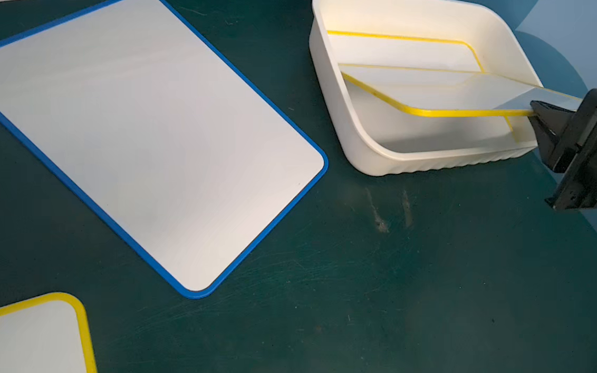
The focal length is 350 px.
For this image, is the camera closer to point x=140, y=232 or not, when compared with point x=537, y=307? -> Yes.
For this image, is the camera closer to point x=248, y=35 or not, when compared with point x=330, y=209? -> No.
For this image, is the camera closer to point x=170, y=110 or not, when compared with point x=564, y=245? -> Yes.
